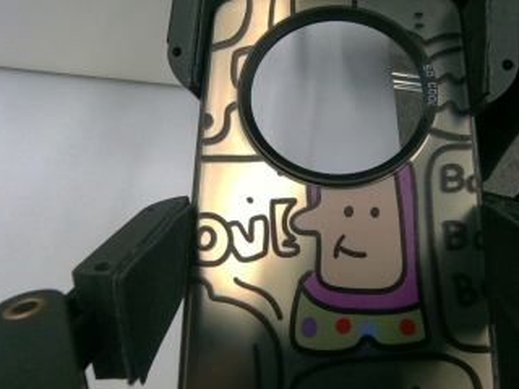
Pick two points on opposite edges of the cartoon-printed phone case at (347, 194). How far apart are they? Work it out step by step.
Physical span ≈ 7.1 cm
Opposite edges: (193, 194), (477, 194)
Span in pixels = 477 − 193 = 284 px
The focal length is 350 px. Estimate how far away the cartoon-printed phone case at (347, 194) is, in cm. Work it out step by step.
Depth = focal length × physical span / span in pixels = 350 × 7.1 / 284 = 8.8 cm
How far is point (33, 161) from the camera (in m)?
0.215
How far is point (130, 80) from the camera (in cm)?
25.5
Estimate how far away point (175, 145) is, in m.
0.232
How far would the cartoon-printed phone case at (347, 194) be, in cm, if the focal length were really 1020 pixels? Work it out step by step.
Depth = focal length × physical span / span in pixels = 1020 × 7.1 / 284 = 25.5 cm
